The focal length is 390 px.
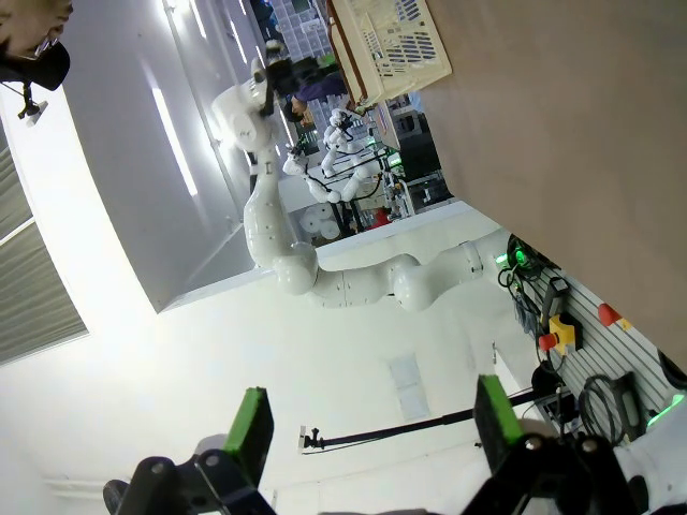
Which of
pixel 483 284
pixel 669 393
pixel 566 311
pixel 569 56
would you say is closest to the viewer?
pixel 569 56

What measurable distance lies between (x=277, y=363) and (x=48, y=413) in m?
2.293

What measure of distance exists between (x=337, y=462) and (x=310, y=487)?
326mm

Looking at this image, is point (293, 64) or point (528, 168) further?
point (293, 64)

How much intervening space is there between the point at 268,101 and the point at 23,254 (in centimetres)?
260.0

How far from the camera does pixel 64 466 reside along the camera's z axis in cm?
272.0

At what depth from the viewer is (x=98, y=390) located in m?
2.401

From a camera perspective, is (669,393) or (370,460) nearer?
(669,393)

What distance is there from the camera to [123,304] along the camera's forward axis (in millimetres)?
2168

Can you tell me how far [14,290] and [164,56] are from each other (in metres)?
2.517

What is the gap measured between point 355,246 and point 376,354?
70.6 cm

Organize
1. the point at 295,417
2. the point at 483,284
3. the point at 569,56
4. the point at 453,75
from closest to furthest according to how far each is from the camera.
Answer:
the point at 569,56, the point at 453,75, the point at 483,284, the point at 295,417

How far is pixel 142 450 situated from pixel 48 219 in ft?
6.290

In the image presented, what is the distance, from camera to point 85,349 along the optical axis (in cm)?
228.2

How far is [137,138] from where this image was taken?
2.438m

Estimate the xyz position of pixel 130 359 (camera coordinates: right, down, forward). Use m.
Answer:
(-1.484, 0.624, 2.306)

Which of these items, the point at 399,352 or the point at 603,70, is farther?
the point at 399,352

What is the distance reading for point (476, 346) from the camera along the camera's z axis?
232.7cm

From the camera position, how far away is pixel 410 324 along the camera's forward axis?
2.246 m

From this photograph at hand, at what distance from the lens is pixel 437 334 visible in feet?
7.477

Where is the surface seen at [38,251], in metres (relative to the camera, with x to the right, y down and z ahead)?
(-2.249, -0.119, 2.177)

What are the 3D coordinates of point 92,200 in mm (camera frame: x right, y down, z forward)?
(-1523, -404, 1942)

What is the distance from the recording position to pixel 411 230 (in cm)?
200.7
